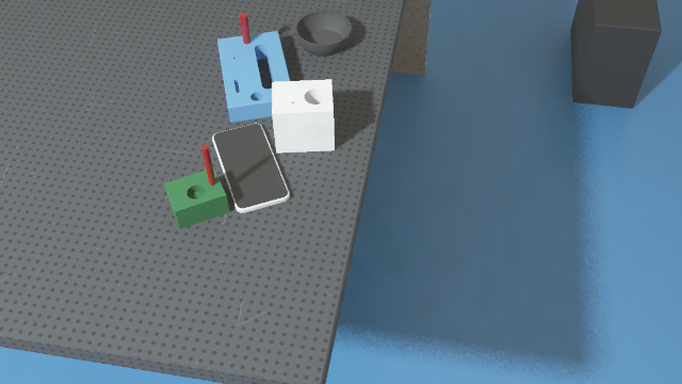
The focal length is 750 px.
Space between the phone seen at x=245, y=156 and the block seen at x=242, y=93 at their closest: 1.6 centimeters
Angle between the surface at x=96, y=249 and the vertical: 90 deg
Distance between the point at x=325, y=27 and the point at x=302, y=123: 27.1 centimeters
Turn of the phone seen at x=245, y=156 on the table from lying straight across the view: 70 deg
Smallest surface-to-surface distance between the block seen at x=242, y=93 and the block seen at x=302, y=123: 1.2 centimeters
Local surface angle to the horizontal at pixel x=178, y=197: 0 deg
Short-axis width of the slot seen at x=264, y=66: 1.8 centimeters
